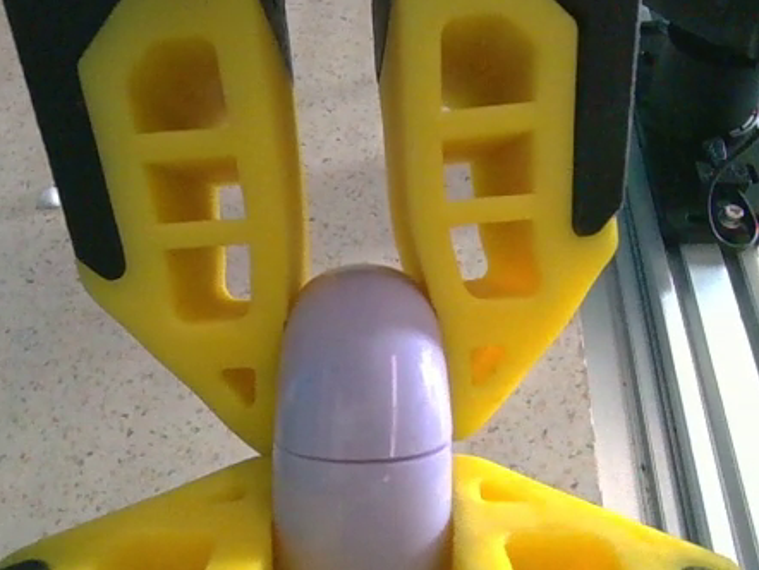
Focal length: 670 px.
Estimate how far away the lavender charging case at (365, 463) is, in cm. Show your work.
Real size ≈ 1.9 cm
Edges: (272, 463), (452, 463)
Apparent size = 452 − 272 = 180 px
Depth = focal length × real size / apparent size = 670 × 1.9 / 180 = 7.1 cm
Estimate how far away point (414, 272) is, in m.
0.083
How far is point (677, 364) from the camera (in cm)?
33.0
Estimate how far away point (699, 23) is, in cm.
33.8
